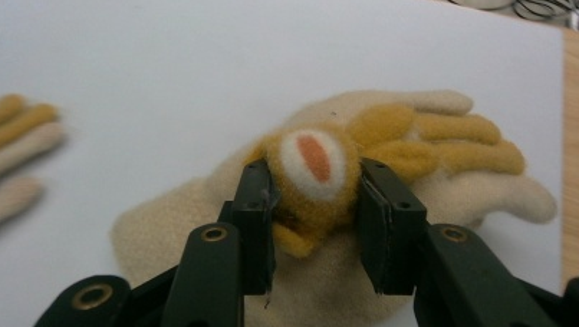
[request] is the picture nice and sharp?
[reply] not really, it's a bit soft and blurry.
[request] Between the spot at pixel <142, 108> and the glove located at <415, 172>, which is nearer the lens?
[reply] The glove located at <415, 172>
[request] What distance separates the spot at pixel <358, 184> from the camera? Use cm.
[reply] Roughly 9.6 cm
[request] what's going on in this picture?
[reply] a black gripper is pinching part of a cream and mustard fuzzy glove on a white surface, with part of another one at the left edge.
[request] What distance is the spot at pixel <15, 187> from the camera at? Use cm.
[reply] Roughly 17.0 cm
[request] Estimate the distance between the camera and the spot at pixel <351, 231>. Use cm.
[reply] Roughly 10.3 cm
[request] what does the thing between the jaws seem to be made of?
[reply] soft, fuzzy knit or felt-like fabric
